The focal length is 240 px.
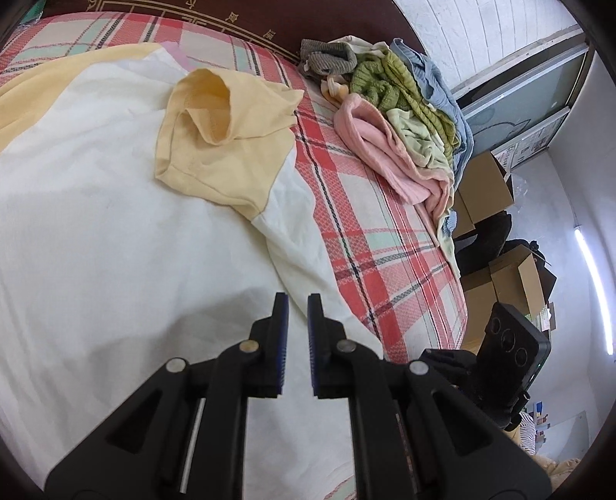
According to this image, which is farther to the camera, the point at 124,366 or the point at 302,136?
the point at 302,136

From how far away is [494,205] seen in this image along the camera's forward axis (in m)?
0.892

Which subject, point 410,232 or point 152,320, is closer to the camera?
point 152,320

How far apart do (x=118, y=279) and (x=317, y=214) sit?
6.78 inches

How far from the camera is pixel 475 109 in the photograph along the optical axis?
0.608 m

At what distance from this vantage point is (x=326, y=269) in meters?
0.171

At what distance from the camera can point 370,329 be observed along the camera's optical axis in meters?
0.207

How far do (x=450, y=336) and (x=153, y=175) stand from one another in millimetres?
470

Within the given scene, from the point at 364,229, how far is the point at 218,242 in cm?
18.3

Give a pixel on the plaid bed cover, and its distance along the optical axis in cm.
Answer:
(362, 215), 27.7 cm

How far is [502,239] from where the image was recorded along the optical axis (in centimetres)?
124.3

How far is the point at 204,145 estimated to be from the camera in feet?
0.455

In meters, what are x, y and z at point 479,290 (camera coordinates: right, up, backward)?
(0.928, -0.247, -0.942)

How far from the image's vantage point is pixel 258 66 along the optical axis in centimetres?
24.9

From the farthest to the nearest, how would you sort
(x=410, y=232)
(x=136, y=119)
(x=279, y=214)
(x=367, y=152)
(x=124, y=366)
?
(x=410, y=232) → (x=367, y=152) → (x=279, y=214) → (x=136, y=119) → (x=124, y=366)

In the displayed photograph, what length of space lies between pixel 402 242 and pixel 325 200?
170 millimetres

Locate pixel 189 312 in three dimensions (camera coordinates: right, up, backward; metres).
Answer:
(-0.055, -0.035, -0.107)

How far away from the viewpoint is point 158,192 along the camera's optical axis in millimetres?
117
